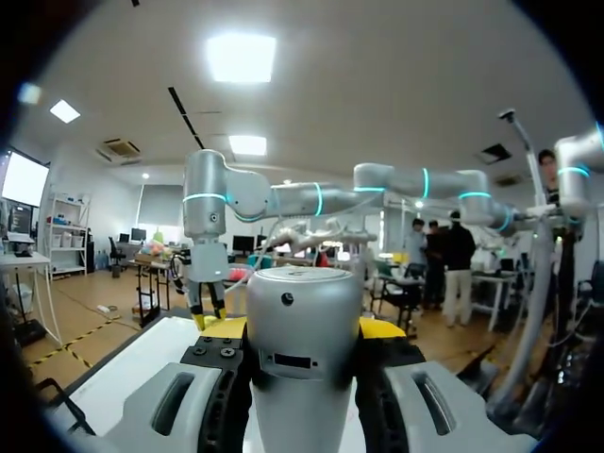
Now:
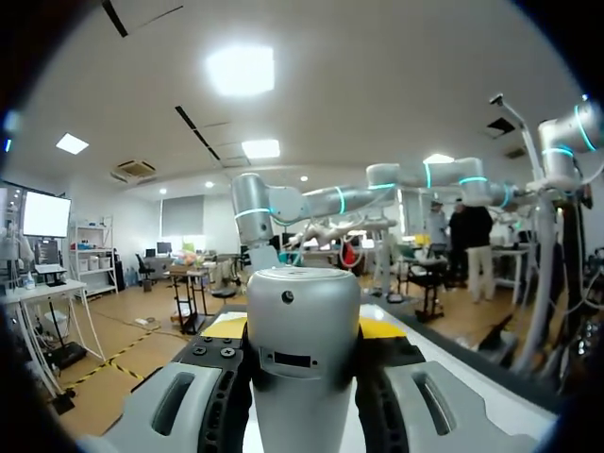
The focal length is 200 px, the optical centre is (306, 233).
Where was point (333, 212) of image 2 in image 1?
[307, 213]
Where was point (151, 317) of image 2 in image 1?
[113, 305]
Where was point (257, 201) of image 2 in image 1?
[211, 184]
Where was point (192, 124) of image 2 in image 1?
[183, 108]
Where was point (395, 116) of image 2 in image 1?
[390, 129]
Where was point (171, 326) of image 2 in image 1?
[131, 317]
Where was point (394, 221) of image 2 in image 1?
[374, 235]
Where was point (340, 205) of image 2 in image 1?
[317, 205]
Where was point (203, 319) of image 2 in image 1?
[164, 314]
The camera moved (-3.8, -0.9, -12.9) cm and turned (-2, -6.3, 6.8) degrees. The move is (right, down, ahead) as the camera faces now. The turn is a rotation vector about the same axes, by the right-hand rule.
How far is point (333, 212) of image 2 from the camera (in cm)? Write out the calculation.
Same point in image 1: (307, 213)
Lens distortion: small
Without the rotation = (307, 213) rotated by (2, 6.3, -6.8) degrees = (326, 204)
Disparity in y = 204 - 212 = -8 px, too small to triangulate
Depth ≈ 68.7 cm
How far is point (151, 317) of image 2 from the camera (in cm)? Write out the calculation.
Same point in image 1: (113, 305)
Lens distortion: too large to triangulate
Depth ≈ 204.9 cm
